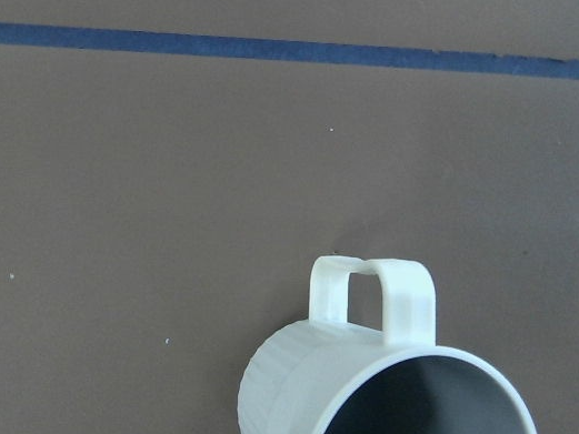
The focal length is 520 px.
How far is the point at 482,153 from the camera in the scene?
259 millimetres

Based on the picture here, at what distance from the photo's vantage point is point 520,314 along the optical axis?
10.29 inches

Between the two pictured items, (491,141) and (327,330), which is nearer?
(327,330)

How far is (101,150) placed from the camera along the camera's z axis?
0.780 feet

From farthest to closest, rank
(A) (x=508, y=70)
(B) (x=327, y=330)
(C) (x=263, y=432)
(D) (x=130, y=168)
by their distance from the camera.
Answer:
(A) (x=508, y=70) → (D) (x=130, y=168) → (B) (x=327, y=330) → (C) (x=263, y=432)

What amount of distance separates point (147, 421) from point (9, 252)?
0.102 m

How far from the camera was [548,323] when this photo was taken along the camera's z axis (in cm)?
26.3

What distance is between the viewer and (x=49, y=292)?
0.773 feet

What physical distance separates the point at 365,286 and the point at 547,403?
0.359 feet

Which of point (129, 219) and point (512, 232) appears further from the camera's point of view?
point (512, 232)

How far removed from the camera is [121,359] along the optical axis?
240 mm

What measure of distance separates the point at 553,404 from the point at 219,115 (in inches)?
8.59

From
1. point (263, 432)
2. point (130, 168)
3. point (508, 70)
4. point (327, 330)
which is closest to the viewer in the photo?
point (263, 432)

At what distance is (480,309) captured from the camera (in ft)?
0.850

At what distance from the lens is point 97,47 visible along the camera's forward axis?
9.34 inches

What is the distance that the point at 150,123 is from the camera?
0.240m

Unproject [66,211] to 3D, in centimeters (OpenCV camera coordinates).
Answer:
(-10.4, -0.3, 23.6)

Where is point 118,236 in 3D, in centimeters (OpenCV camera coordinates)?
(-8.0, 0.9, 23.9)

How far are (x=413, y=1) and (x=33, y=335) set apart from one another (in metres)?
0.241

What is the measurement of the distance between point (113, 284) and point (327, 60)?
0.483 feet

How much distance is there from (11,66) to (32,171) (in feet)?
0.163

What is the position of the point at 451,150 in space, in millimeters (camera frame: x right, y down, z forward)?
(79, -33, 257)
